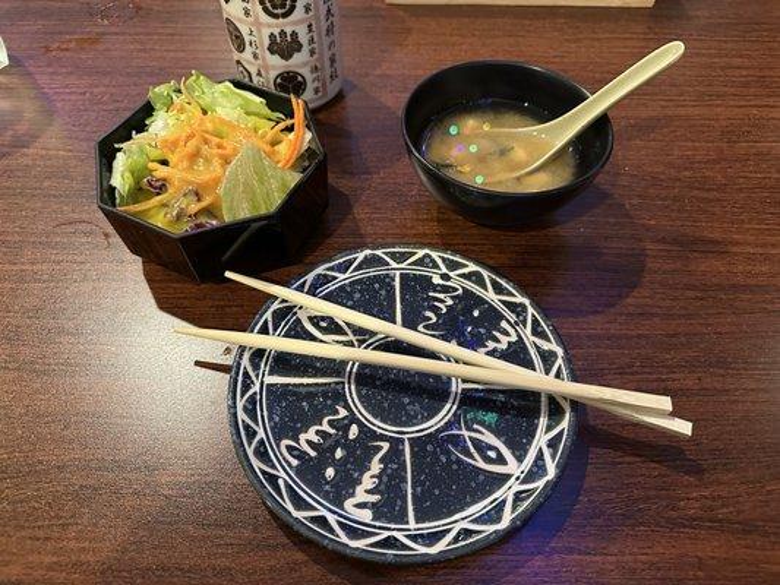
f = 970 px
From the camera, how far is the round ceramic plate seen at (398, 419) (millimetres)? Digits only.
444
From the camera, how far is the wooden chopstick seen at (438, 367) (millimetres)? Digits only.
443
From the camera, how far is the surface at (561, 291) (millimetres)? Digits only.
510
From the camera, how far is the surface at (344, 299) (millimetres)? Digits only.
483
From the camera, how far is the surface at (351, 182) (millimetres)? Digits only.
565
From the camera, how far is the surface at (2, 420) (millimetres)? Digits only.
463
